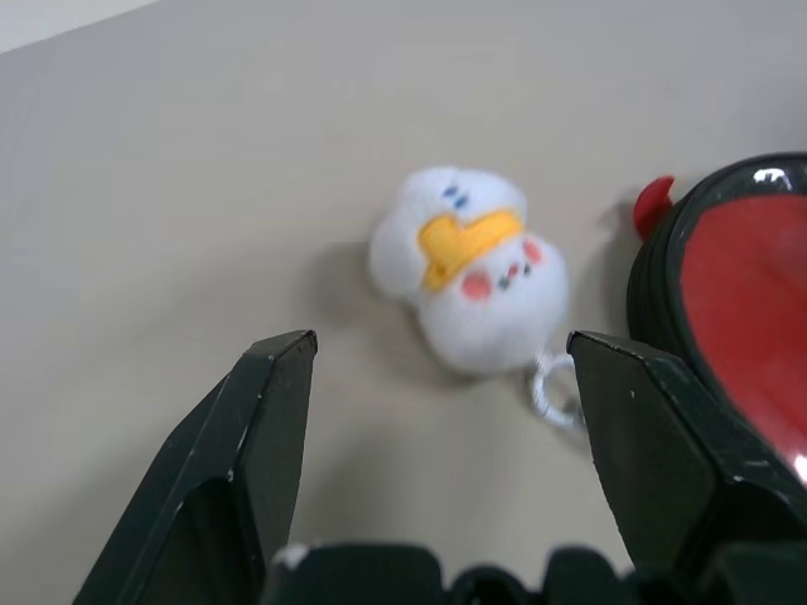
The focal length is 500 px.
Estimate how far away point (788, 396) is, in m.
0.153
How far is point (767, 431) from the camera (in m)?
0.144
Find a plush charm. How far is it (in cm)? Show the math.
Location: (455, 252)
Edge pixels: (434, 350), (552, 245)
Size in pixels = √((552 - 434)² + (350 - 245)²) = 158 px
Real size ≈ 4.9 cm
Distance from the camera = focal length × real size / size in pixels = 500 × 4.9 / 158 = 15.5 cm
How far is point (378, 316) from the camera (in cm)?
16.6
